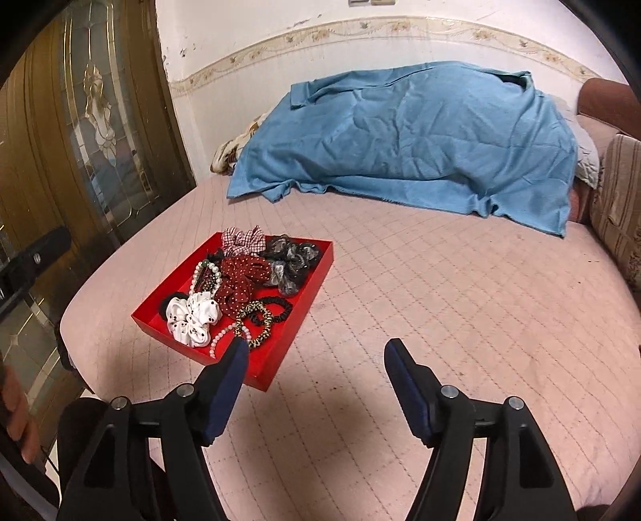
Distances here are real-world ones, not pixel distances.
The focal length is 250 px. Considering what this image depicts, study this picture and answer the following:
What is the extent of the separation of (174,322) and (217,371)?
24.8cm

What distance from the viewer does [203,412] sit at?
2.57 inches

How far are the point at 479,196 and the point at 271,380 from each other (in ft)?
1.951

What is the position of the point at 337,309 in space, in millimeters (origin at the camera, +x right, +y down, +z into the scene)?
(27, 42, 314)

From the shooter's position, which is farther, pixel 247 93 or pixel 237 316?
pixel 247 93

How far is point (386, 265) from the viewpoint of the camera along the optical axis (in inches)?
14.50

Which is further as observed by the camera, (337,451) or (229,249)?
(229,249)

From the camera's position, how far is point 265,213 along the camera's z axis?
56.2 cm

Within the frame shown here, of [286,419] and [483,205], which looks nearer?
[286,419]

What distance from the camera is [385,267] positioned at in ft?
1.199

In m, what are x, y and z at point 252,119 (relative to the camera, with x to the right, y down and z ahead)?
(-0.292, -0.717, 0.928)

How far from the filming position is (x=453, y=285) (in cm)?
31.6

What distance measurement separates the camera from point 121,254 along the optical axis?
1.826ft

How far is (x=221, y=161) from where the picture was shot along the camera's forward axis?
0.804 metres

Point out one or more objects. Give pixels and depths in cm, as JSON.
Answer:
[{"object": "pink quilted bed", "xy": [441, 301], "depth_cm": 29.9}]

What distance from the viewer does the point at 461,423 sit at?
0.056m

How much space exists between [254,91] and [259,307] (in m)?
1.022

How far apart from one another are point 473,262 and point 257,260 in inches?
13.26
